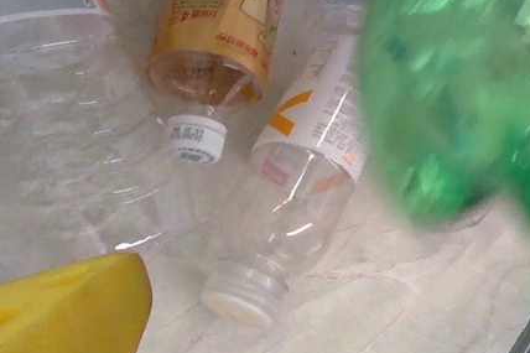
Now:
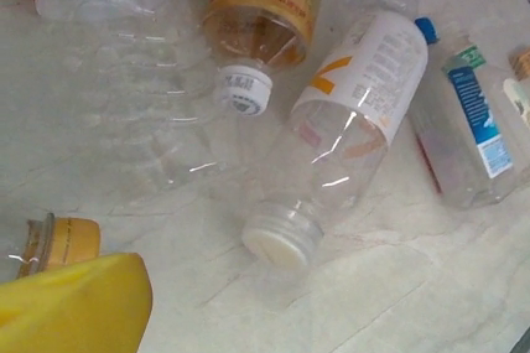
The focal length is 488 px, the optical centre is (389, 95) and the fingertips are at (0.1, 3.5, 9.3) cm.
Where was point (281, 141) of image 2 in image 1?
[243, 184]
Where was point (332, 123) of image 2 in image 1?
[300, 157]
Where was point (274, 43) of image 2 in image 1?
[224, 88]
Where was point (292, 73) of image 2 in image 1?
[252, 109]
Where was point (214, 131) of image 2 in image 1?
[161, 192]
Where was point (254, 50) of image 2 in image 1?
[204, 95]
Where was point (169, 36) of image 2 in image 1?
[101, 97]
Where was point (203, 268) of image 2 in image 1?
[161, 333]
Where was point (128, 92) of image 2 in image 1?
[59, 160]
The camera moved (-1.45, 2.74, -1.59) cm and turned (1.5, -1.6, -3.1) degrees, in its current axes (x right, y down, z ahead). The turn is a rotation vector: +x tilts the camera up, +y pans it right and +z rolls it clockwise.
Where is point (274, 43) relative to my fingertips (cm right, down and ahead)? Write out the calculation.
In image 1: (224, 88)
Lens distortion: small
With the camera's turn undone = (224, 88) rotated by (-1.5, 1.6, 3.1) degrees = (239, 92)
Shift in y = 92 − 43 = 49 px
Pixels from centre = 92 − 95 = -3 px
Depth = (focal length × move down − pixels from centre × move ahead) ÷ shift = (488 × 2.74 − (-3) × (-1.59)) ÷ 49 = (1337.12 − 4.77) ÷ 49 = 1332.35 ÷ 49 = 27.2 cm
Right of the camera = (x − centre x) × depth ÷ focal length = (274 − 389) × 27.2 ÷ 488 = -6.4 cm
Down from the camera = (y − centre y) × depth ÷ focal length = (43 − 95) × 27.2 ÷ 488 = -2.9 cm
Offset = (right, down, depth) − fingertips = (-6.4, -2.9, 27.2) − (0.1, 3.5, 9.3) = (-6.5, -6.4, 17.9) cm
Is that point where the fingertips would close? no
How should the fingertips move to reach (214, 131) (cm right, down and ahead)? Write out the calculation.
In image 1: (161, 192)
Lens distortion: small
With the camera's turn undone = (161, 192) rotated by (-1.5, 1.6, 3.1) degrees = (171, 192)
Shift in y = 192 − 131 = 61 px
Pixels from centre = 192 − 95 = 97 px
Depth = (focal length × move down − pixels from centre × move ahead) ÷ shift = (488 × 2.74 − 97 × (-1.59)) ÷ 61 = (1337.12 − (-154.23)) ÷ 61 = 1491.35 ÷ 61 = 24.4 cm
Right of the camera = (x − centre x) × depth ÷ focal length = (214 − 389) × 24.4 ÷ 488 = -8.8 cm
Down from the camera = (y − centre y) × depth ÷ focal length = (131 − 95) × 24.4 ÷ 488 = 1.8 cm
Offset = (right, down, depth) − fingertips = (-8.8, 1.8, 24.4) − (0.1, 3.5, 9.3) = (-8.9, -1.7, 15.1) cm
Is that point where the fingertips would close? no
